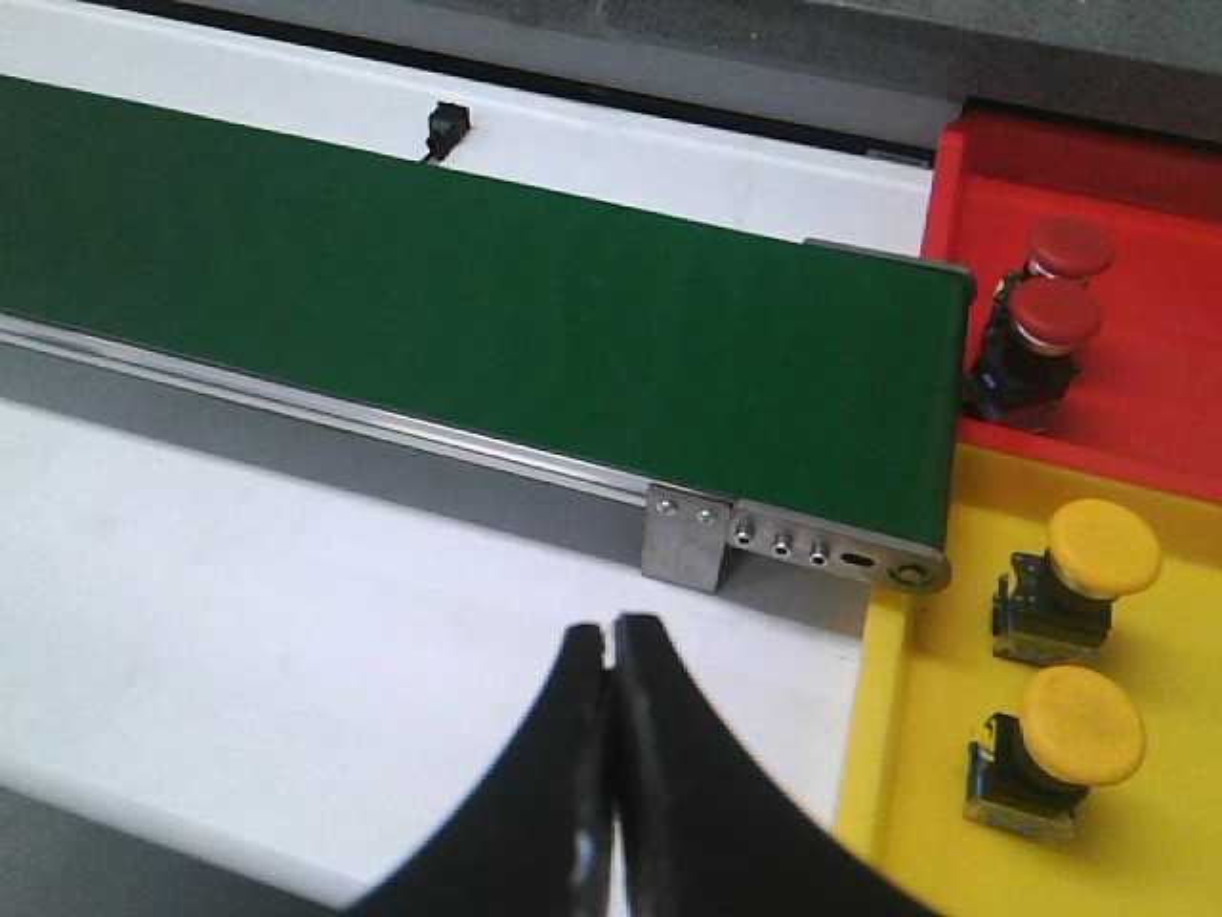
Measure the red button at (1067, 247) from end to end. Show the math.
Physical size ≈ 3.6 cm
Endpoints: (1030, 247), (1112, 247)
Size in pixels = 1112 - 1030 = 82 px
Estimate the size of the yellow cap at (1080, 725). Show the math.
Physical size ≈ 3.6 cm
Endpoints: (1020, 725), (1142, 725)
Size in pixels = 1142 - 1020 = 122 px
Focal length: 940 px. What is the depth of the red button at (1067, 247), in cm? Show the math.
Distance from the camera = focal length × physical size / size in pixels = 940 × 3.6 / 82 = 41.3 cm
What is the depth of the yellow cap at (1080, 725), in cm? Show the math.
Distance from the camera = focal length × physical size / size in pixels = 940 × 3.6 / 122 = 27.7 cm
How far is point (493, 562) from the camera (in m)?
0.414
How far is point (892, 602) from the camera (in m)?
0.367
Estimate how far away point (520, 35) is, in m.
0.611
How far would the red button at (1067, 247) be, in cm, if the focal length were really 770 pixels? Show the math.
Distance from the camera = focal length × physical size / size in pixels = 770 × 3.6 / 82 = 33.8 cm
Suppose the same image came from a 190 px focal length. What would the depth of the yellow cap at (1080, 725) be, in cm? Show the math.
Distance from the camera = focal length × physical size / size in pixels = 190 × 3.6 / 122 = 5.6 cm
